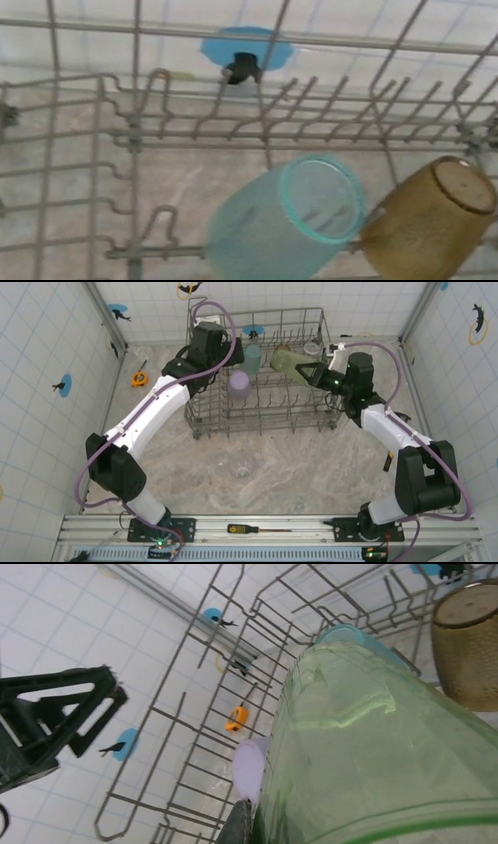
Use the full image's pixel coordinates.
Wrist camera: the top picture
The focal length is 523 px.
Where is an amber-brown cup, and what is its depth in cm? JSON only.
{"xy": [429, 223], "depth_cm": 33.2}
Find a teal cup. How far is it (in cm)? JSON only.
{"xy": [284, 229], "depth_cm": 28.3}
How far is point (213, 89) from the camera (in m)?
0.525
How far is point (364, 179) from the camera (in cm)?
47.9
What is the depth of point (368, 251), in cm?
36.9
